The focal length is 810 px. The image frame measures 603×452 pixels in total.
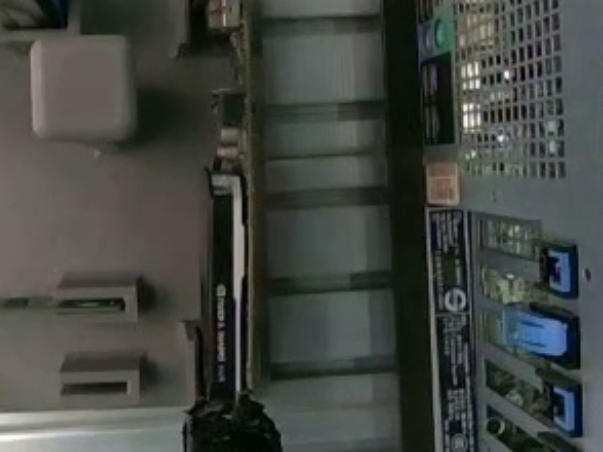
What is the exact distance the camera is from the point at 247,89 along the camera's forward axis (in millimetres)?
289

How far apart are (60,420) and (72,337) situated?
0.135 ft

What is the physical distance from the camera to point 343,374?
1.275 feet

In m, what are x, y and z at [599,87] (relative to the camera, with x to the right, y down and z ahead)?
(0.078, -0.037, 0.223)

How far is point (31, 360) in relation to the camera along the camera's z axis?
0.357 metres

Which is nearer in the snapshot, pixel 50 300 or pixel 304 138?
pixel 50 300

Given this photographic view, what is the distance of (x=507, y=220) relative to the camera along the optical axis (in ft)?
0.971

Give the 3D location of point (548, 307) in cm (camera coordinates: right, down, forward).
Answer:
(7.5, 2.5, 26.2)

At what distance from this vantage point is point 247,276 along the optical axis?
293 millimetres

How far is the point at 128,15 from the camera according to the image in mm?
357

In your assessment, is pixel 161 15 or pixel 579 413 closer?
pixel 579 413

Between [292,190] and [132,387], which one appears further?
[292,190]

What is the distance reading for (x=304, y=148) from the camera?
0.379 meters

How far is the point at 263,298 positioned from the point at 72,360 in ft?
0.301

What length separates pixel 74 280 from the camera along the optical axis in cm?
35.8

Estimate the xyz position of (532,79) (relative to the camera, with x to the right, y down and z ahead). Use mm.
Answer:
(71, -46, 261)

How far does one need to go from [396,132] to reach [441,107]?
0.101ft

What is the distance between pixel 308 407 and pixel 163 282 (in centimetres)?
9.1

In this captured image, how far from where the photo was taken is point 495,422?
0.348 metres

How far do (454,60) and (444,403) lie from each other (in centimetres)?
15.2

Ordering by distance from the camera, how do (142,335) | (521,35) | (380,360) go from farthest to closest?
(380,360) → (142,335) → (521,35)

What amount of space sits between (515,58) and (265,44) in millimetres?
135

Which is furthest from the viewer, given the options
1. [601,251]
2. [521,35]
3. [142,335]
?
[142,335]
